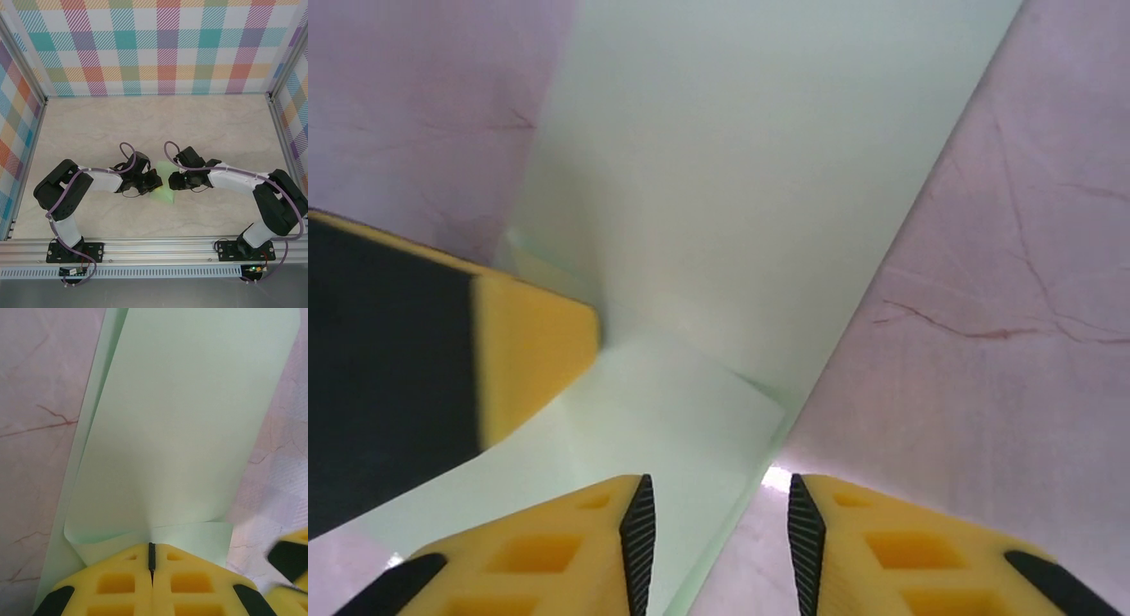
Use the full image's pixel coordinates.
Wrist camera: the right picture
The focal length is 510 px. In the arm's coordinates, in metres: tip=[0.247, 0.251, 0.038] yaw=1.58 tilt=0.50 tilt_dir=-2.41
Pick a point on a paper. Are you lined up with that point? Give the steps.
Paper: pixel (745, 192)
Where the gripper would land: (765, 442)
Error right in the picture ≈ -0.004 m
Error up in the picture ≈ 0.059 m
Picture right, in the arm's axes = (cos(yaw), sin(yaw)) = (cos(1.58), sin(1.58)) = (-0.009, 1.000)
Picture up, in the arm's axes = (-sin(yaw), cos(yaw)) = (-1.000, -0.009)
Move = error right × picture right + error up × picture up = -0.004 × (-0.009, 1.000) + 0.059 × (-1.000, -0.009) = (-0.059, -0.005) m
Goal = tip + move = (0.247, 0.251) + (-0.059, -0.005) = (0.188, 0.246) m
Length of the move = √((-0.059)² + (-0.005)²) = 0.059 m
Lined up (within 0.02 m)? 0.059 ≥ 0.02, so no
